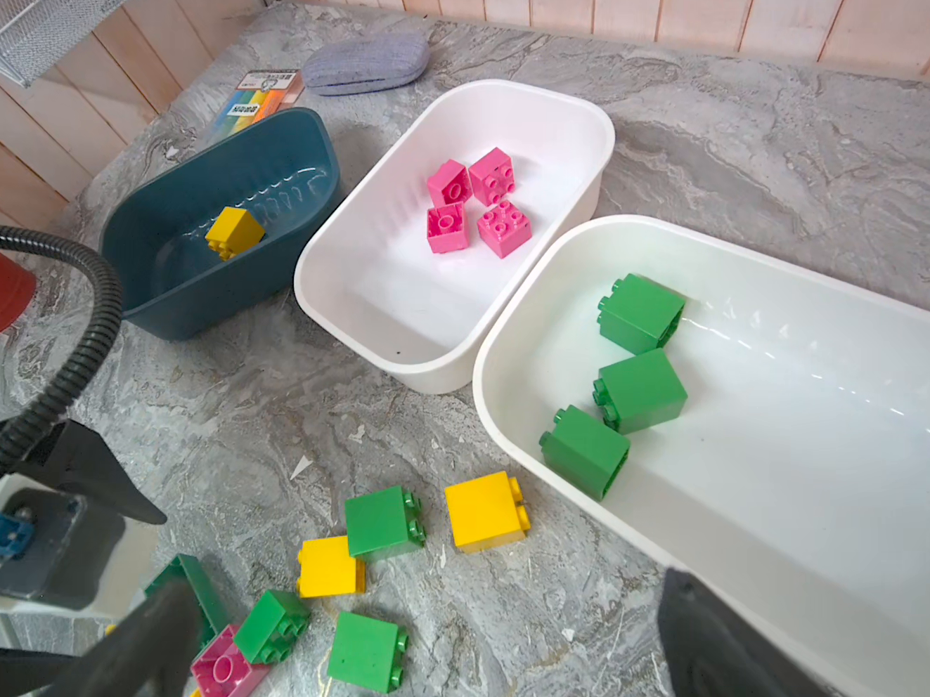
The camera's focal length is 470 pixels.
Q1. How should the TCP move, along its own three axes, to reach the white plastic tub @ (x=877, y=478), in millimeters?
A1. 244 right; 88 down; 125 forward

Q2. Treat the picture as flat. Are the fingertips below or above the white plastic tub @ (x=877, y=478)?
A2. below

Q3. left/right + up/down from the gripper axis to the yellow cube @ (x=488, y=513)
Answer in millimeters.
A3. 41 right; 120 down

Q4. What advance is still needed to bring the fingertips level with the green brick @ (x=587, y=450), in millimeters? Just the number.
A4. 148

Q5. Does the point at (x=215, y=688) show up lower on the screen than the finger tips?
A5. yes

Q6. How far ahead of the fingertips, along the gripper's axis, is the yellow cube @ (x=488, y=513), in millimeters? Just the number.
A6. 135

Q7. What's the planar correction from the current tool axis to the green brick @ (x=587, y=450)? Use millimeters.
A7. 97 right; 87 down

